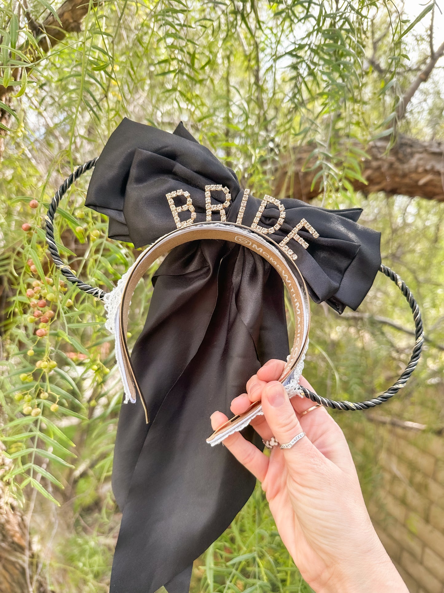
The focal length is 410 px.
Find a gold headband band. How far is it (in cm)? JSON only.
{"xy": [244, 241], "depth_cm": 27.2}
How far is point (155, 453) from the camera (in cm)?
31.3
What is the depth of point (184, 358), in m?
0.318
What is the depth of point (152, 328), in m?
0.306
